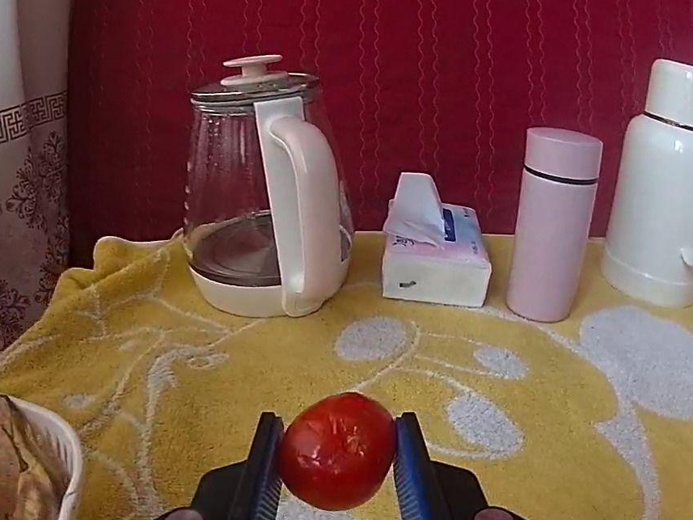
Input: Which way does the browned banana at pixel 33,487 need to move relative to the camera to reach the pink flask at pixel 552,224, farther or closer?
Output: farther
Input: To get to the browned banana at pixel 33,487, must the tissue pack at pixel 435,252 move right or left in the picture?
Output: left
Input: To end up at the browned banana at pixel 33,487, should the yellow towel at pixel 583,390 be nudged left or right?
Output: left
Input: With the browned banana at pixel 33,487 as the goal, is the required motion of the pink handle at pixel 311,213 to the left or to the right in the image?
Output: left
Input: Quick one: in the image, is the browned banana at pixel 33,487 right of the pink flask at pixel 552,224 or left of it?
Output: left
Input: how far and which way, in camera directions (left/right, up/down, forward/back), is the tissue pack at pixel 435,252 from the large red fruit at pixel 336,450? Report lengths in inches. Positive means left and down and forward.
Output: -3.4, -3.0, +12.1
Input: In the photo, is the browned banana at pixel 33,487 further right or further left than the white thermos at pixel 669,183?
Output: left
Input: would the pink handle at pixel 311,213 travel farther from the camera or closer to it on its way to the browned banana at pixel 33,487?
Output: closer
